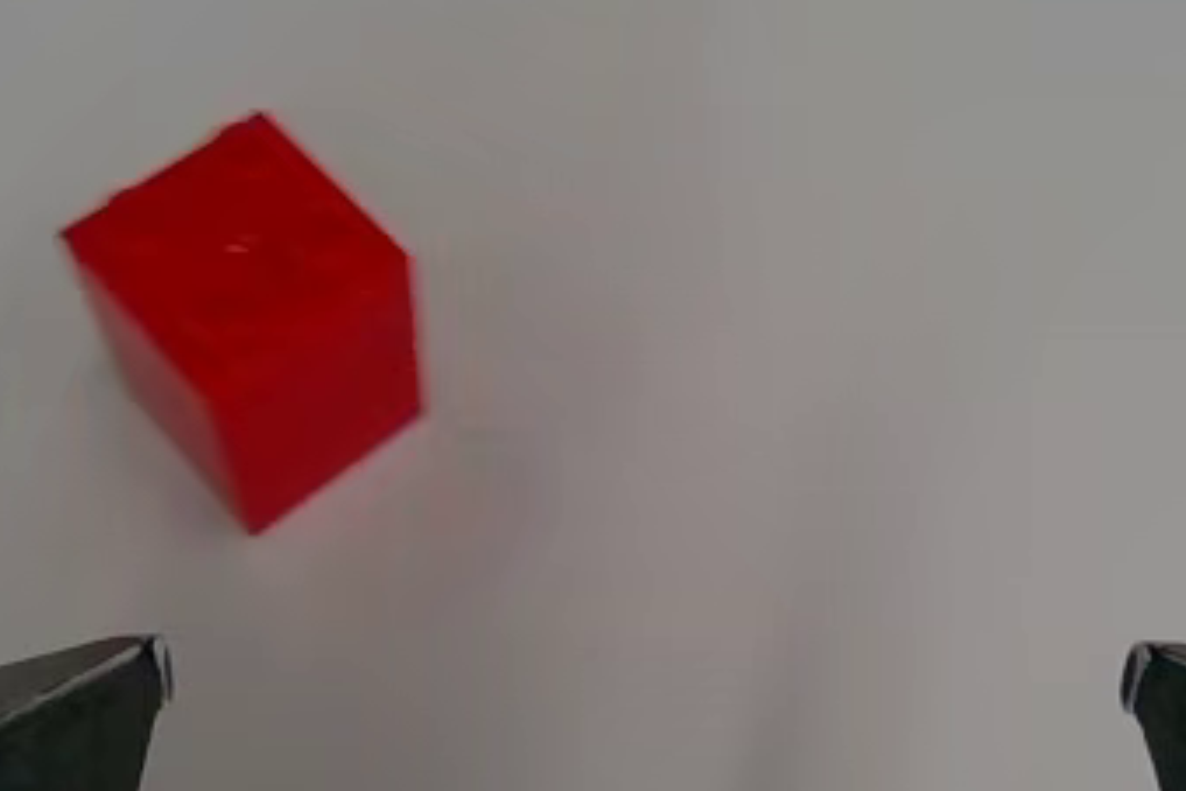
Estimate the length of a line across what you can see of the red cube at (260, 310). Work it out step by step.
Real size ≈ 4.7 cm
Edge pixels: (160, 172), (365, 455)
Size in the image = √((365 - 160)² + (455 - 172)²) = 349 px
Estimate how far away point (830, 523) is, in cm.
20.2
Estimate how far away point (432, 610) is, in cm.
19.2
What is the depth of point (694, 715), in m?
0.188
